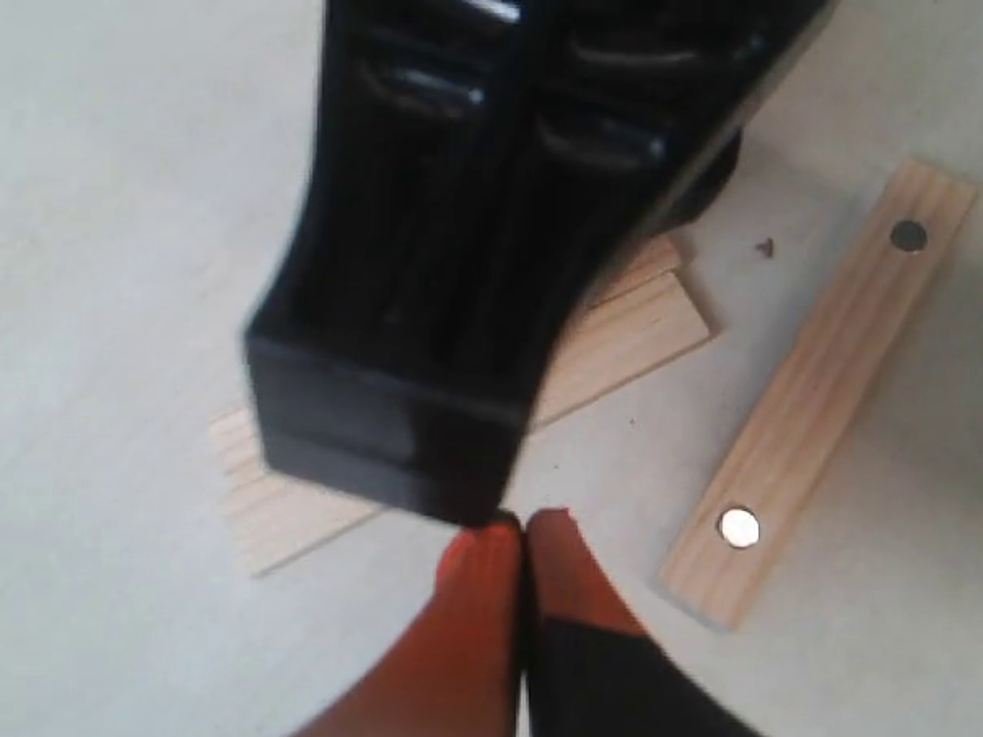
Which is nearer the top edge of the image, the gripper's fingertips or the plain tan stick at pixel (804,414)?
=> the plain tan stick at pixel (804,414)
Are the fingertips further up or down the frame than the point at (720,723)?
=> up
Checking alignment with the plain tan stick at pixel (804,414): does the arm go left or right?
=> right
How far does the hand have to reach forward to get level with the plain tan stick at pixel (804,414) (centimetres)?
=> about 5.2 centimetres
